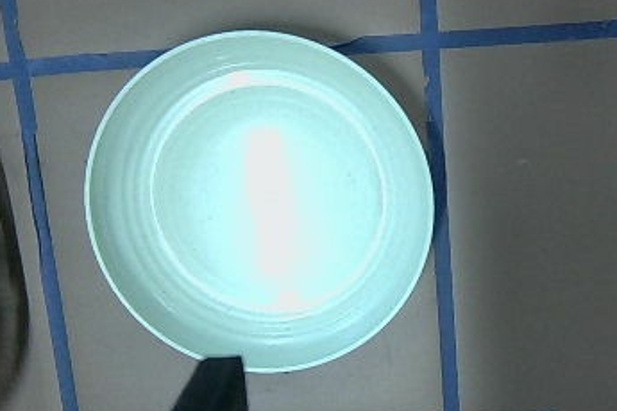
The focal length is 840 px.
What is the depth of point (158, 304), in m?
0.49
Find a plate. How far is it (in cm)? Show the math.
Pixel: (262, 193)
Edges: (88, 158), (430, 241)
Size in pixels = sqrt((430 - 88)^2 + (241 - 158)^2) = 352 px
True size: about 19.8 cm
Depth = focal length * true size / size in pixels = 840 * 19.8 / 352 = 47.2 cm
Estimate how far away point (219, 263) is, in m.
0.50
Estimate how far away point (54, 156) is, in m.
0.49
